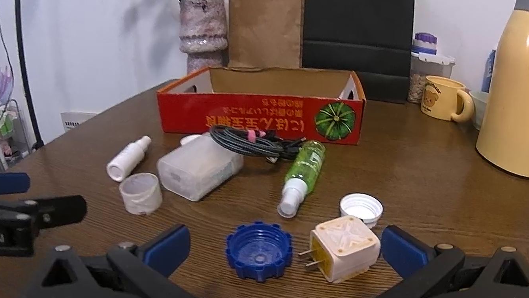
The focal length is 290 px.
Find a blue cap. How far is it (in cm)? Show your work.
Position in the image: (258, 249)
Edge pixels: (225, 251), (292, 251)
Size in pixels = 292 - 225 = 67 px
True size ≈ 5.2 cm
Depth = focal length · true size / size in pixels = 290 · 5.2 / 67 = 22.5 cm
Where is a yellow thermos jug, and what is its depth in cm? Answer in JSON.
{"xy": [527, 81], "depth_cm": 30.3}
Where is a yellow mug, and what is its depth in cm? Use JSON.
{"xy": [444, 101], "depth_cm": 54.1}
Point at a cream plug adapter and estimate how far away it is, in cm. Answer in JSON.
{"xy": [345, 247], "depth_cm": 20.4}
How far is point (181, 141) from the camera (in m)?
0.400
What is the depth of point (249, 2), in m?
0.686
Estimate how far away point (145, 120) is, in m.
0.525
